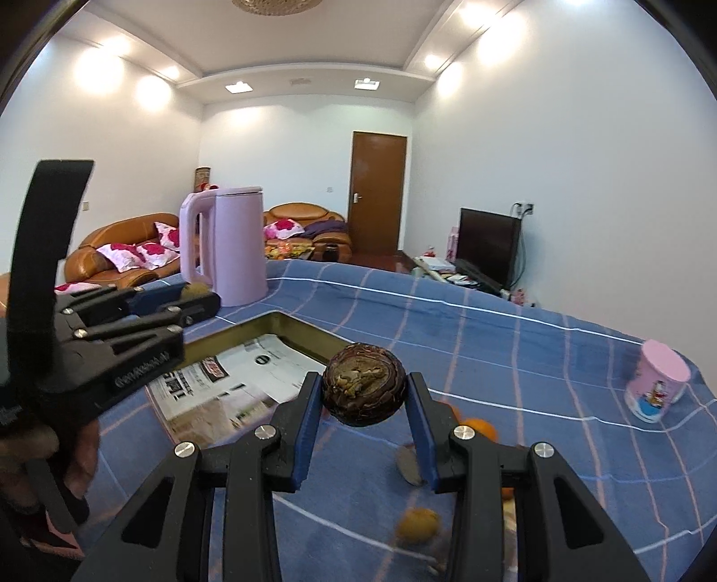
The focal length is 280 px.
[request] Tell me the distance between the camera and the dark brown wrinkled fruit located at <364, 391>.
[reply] 10.4 cm
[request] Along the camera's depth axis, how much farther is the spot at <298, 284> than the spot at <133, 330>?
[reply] 42.2 cm
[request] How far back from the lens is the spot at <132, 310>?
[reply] 13.9 cm
